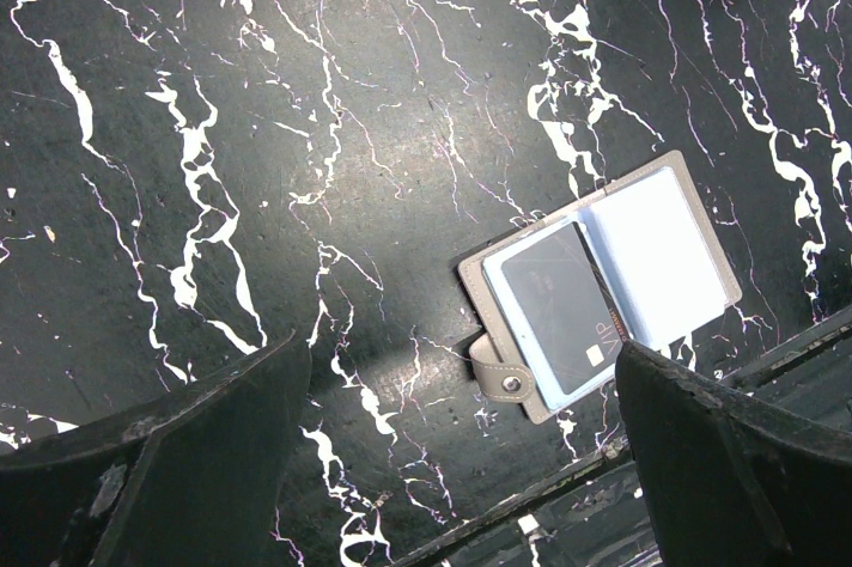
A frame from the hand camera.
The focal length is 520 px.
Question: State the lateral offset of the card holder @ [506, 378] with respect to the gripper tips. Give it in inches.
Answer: Just about 0.9 in right.

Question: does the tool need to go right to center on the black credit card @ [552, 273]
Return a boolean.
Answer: true

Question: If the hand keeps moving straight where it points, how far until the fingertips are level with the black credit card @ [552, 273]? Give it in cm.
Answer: Approximately 10.8 cm.

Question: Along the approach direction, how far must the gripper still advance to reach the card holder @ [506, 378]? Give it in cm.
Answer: Around 5.9 cm to go.

